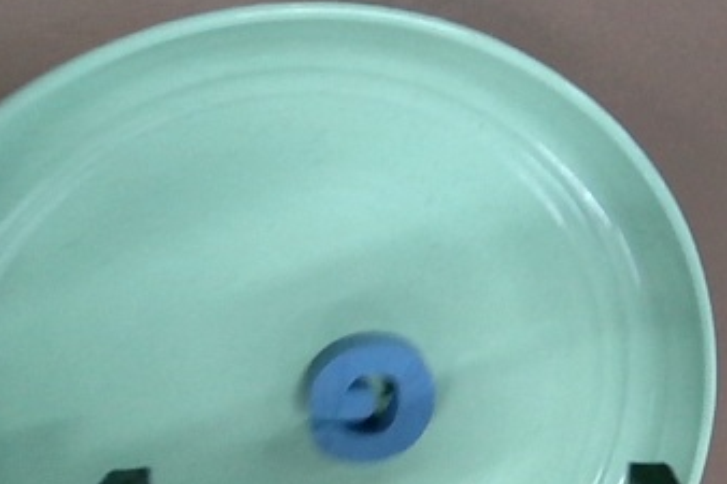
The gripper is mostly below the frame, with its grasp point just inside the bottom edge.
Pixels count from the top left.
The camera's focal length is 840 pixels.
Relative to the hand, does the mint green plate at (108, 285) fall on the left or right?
left
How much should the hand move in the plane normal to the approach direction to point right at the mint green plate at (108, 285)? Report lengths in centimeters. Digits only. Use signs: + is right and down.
(-6.3, -3.4)
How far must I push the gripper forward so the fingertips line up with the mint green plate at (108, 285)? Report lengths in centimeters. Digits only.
2.4
